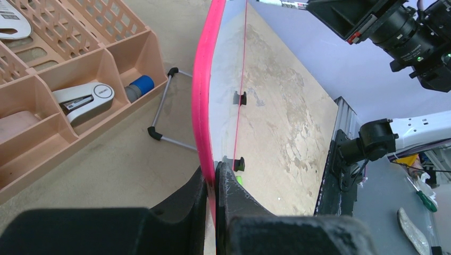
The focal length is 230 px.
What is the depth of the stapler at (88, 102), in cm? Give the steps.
Actual size: about 3.9 cm
Edge pixels: (79, 85), (95, 115)
Size in pixels = sqrt((95 - 79)^2 + (115 - 85)^2) = 34 px
Depth = focal length * actual size / size in pixels = 230 * 3.9 / 34 = 26.4 cm
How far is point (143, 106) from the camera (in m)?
0.37
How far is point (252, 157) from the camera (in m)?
0.47
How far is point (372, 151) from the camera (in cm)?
56.7
